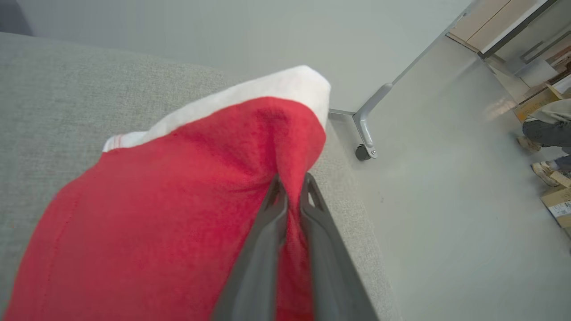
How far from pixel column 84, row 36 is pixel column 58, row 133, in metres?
Close to 0.439 m.
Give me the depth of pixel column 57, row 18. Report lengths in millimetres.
It's about 392 mm away.
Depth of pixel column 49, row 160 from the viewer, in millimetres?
Pixel column 49, row 160 sits about 144 mm away.
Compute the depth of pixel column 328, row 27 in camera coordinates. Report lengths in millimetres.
Pixel column 328, row 27 sits about 523 mm away.
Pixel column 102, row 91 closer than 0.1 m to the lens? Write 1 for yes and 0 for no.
0
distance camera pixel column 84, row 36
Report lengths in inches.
17.0 in.
